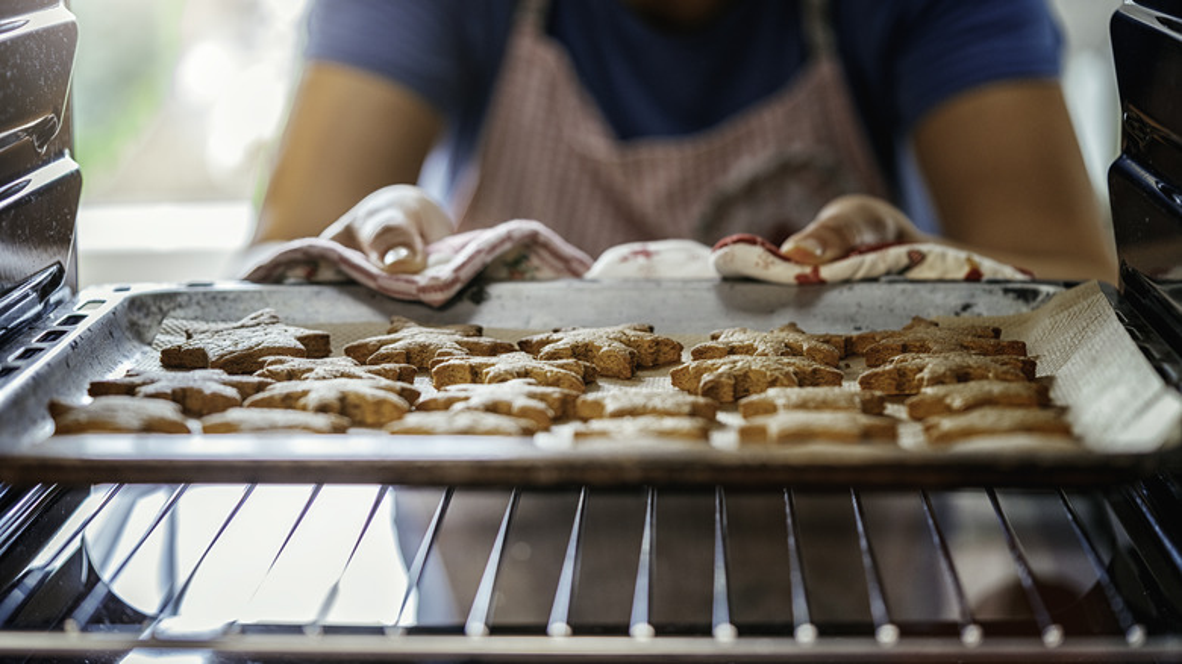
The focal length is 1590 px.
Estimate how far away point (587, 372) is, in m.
0.682
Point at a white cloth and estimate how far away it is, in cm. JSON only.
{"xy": [441, 263], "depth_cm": 76.8}
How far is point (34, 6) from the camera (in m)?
0.630
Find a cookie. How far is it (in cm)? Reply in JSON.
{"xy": [185, 388], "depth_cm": 62.2}
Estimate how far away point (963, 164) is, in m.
0.991
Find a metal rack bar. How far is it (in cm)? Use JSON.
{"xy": [1026, 578], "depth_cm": 51.9}
